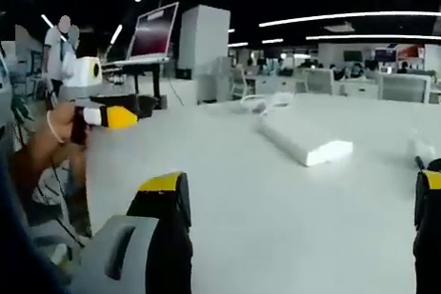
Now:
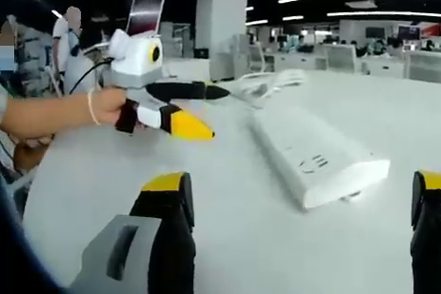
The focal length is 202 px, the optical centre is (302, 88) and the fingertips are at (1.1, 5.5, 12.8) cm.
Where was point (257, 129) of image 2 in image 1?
[267, 134]
